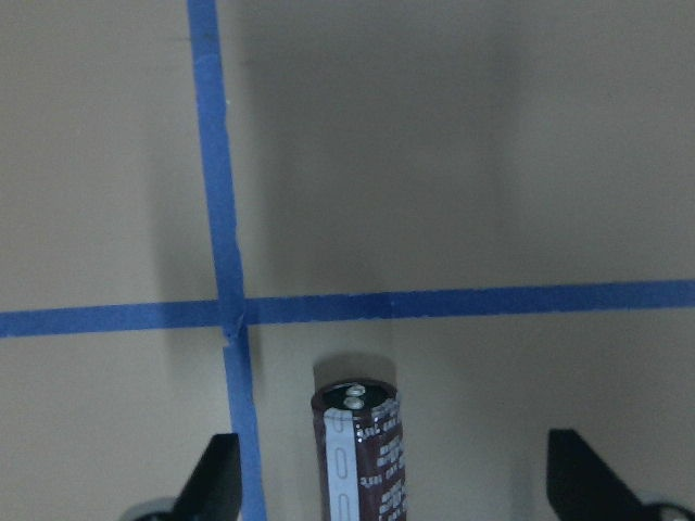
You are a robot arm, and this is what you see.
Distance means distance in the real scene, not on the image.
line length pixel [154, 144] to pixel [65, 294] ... 6.7 centimetres
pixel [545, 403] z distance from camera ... 18.4 centimetres
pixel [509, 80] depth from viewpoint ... 16.6 centimetres
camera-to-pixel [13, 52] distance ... 17.5 centimetres
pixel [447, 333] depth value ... 18.1 centimetres
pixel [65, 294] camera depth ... 18.9 centimetres
